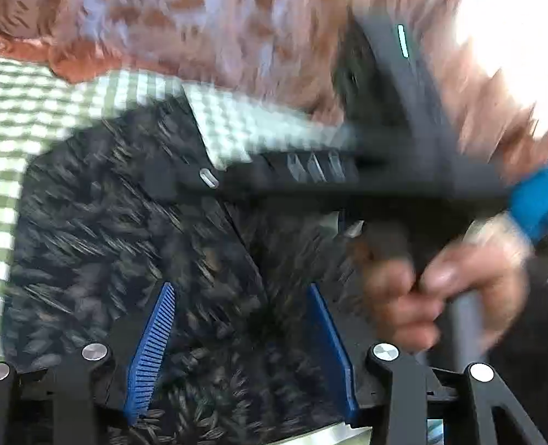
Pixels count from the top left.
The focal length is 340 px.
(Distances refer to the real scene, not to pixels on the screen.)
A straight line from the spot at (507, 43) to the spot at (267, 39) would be 56.4 cm long.
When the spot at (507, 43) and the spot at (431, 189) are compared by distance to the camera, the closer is the spot at (431, 189).
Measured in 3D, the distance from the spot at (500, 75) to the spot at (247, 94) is 62.9 cm.
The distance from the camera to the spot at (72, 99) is 33.6 cm.
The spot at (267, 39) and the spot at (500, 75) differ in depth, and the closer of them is the spot at (267, 39).
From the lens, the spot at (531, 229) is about 83.0 cm away.
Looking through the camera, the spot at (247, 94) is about 60.3 cm away.
